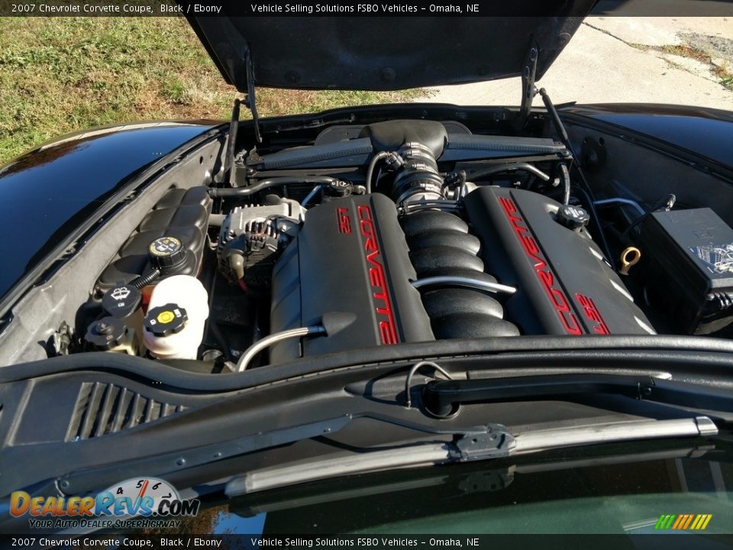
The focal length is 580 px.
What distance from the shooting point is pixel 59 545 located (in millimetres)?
965

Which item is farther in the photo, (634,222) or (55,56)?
(55,56)

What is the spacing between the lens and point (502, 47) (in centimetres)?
224

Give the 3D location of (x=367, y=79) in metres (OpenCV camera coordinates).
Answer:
(0.00, -0.79, 2.34)

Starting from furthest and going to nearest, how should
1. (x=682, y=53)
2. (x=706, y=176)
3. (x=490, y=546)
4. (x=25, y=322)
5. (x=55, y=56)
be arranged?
1. (x=682, y=53)
2. (x=55, y=56)
3. (x=706, y=176)
4. (x=25, y=322)
5. (x=490, y=546)

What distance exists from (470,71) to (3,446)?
204cm

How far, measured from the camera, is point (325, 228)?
5.42 feet

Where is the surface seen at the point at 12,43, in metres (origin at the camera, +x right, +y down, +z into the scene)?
(-3.36, -2.19, 5.50)

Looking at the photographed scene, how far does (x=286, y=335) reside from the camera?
1.29m

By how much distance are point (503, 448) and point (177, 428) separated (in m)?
0.58

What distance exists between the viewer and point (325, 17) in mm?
2057

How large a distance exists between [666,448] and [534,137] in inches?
57.1

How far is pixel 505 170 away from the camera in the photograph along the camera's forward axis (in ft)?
7.01

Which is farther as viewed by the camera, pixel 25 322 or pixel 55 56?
pixel 55 56

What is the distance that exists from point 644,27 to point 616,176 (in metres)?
5.90

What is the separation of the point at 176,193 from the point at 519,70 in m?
1.42

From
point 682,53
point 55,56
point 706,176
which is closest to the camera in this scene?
point 706,176

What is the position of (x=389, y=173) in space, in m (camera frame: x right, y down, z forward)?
(0.08, -0.37, 2.12)

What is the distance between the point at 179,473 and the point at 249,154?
149 cm

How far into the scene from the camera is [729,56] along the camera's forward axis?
6492 mm

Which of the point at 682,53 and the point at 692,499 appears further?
the point at 682,53

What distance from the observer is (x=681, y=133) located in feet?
6.89

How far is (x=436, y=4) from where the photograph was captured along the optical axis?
205 cm
